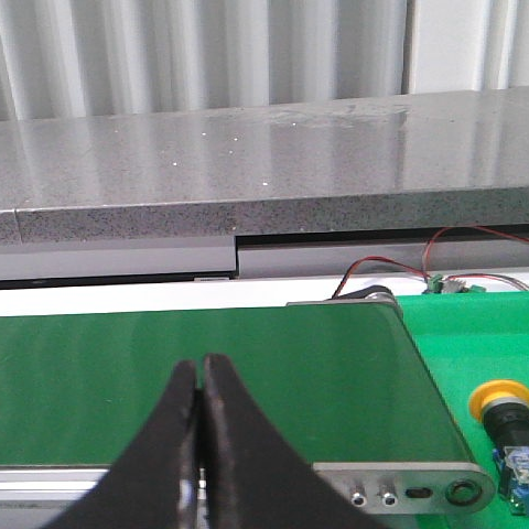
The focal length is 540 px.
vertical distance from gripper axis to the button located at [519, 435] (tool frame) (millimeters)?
down by 138 millimetres

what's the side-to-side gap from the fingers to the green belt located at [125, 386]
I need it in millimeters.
left by 47 millimetres

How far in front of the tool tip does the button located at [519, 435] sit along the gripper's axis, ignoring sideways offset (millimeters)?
160 millimetres

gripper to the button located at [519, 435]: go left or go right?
right

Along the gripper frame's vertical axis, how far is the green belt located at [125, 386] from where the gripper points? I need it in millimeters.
down by 117 millimetres

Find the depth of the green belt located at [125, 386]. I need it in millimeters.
322 millimetres

